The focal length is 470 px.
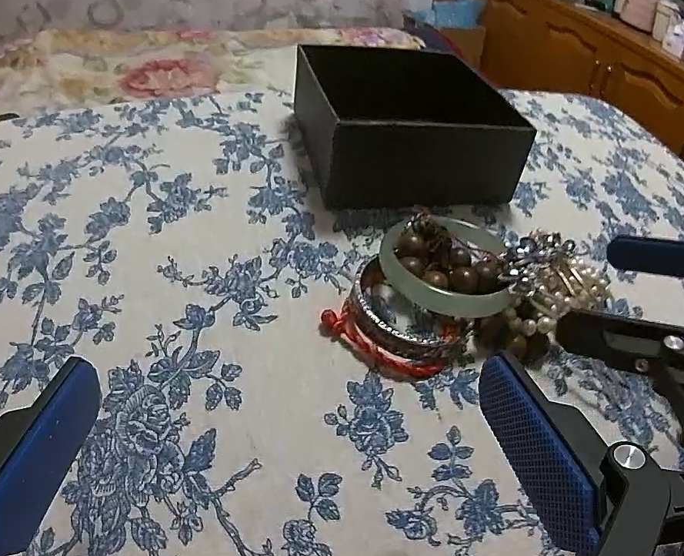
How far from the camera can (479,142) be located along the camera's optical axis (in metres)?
0.255

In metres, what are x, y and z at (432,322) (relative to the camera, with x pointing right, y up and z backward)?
(0.042, -0.021, -0.220)

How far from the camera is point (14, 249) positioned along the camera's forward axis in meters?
0.212

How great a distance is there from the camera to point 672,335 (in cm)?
13.3

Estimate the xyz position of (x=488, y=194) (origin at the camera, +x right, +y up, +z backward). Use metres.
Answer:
(0.093, 0.051, -0.286)

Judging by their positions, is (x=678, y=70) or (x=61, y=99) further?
(x=678, y=70)

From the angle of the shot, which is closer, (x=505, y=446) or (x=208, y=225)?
(x=505, y=446)

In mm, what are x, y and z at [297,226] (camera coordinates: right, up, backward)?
(-24, 28, -257)

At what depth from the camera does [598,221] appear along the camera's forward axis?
0.302 m

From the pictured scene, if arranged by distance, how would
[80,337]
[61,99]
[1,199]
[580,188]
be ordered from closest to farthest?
[80,337] → [1,199] → [580,188] → [61,99]

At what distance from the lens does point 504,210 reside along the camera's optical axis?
293 millimetres

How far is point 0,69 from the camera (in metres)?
0.895

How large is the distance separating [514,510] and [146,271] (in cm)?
19.7

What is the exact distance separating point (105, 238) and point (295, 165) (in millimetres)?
130

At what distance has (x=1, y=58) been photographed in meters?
0.920

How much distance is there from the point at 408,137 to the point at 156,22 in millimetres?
1998

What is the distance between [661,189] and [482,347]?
11.37 inches

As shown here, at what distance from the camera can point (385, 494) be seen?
16.0cm

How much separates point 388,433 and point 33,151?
29.7 cm

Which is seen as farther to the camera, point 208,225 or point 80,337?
point 208,225

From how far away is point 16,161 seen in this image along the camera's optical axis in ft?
0.876

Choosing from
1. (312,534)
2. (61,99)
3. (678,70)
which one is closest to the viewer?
(312,534)

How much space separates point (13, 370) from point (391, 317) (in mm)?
173
